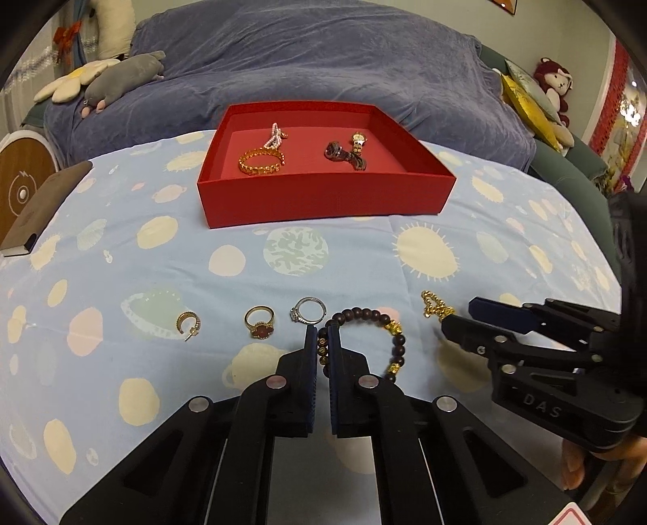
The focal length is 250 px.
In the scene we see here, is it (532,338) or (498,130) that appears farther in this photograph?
(498,130)

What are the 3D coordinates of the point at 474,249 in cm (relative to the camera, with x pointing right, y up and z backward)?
(15.6, 2.3, -22.9)

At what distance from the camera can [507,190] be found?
344mm

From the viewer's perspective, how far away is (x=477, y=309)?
164mm

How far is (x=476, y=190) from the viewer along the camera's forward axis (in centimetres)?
31.2

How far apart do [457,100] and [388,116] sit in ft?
2.698

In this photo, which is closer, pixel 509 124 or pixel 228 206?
pixel 228 206

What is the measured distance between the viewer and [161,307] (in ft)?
0.505

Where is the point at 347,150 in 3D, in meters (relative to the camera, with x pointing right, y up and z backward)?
(0.031, 0.168, -0.320)

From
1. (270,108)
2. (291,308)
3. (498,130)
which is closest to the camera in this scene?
(291,308)

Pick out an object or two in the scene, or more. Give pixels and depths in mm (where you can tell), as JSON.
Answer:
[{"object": "bead bracelet", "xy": [388, 334]}, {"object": "red tray", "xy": [323, 198], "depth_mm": 207}]

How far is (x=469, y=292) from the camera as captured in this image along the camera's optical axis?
0.195m

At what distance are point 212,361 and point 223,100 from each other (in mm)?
800

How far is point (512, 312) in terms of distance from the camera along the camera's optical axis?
0.139 meters

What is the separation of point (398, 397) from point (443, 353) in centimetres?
10.7

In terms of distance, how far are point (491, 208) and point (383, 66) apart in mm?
1008

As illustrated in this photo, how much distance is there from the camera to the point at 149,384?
4.71 inches

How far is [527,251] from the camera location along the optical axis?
245 mm
